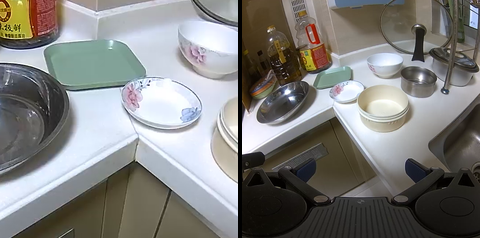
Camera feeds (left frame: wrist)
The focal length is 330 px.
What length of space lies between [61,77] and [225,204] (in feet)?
0.933

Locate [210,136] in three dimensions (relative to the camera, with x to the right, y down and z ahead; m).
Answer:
(0.113, 0.019, 0.402)

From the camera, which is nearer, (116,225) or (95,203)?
(95,203)

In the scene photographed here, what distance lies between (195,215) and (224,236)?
4.8 centimetres

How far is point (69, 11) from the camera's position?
57.8 cm

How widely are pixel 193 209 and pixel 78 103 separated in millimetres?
197

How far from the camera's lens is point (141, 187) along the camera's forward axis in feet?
1.499

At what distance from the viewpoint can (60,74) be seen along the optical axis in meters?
0.479

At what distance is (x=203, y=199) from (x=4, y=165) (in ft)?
0.677

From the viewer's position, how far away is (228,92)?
1.616 feet

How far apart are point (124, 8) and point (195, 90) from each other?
0.678 feet

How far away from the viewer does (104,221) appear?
49.4cm

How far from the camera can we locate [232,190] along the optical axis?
1.098 feet

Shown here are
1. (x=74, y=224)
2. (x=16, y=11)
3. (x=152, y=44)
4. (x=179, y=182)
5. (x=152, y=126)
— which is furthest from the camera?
(x=152, y=44)

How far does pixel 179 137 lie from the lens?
1.289 ft

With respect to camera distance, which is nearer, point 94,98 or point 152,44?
point 94,98

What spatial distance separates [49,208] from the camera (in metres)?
0.329

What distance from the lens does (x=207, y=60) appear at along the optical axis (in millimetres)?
475

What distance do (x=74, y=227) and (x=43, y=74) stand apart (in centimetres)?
21.2

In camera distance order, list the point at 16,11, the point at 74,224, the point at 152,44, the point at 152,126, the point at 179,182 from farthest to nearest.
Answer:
the point at 152,44
the point at 16,11
the point at 74,224
the point at 152,126
the point at 179,182

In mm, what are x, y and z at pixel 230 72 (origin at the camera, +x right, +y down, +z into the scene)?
(174, -77, 497)

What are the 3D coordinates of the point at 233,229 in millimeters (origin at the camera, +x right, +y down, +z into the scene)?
(121, 110, 318)

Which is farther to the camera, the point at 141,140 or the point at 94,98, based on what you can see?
the point at 94,98
